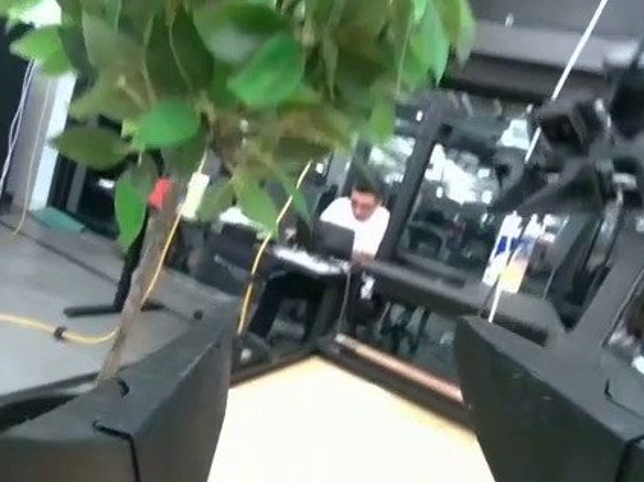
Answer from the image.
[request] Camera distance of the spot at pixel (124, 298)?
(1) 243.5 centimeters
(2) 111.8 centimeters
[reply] 1
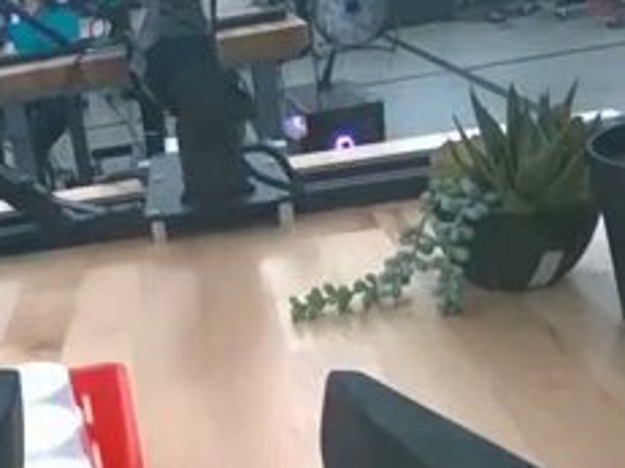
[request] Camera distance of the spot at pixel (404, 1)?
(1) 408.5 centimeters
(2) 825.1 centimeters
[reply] 1
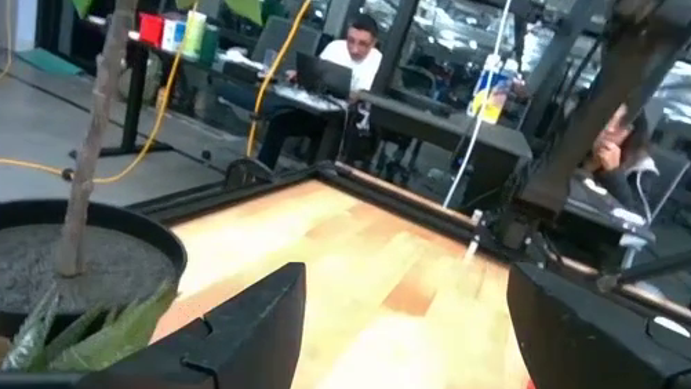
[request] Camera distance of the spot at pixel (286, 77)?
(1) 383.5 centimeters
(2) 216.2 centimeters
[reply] 2
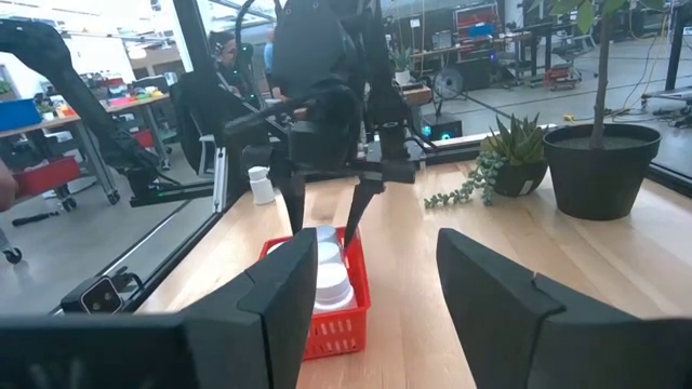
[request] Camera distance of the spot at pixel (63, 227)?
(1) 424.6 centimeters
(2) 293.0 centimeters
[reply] 2
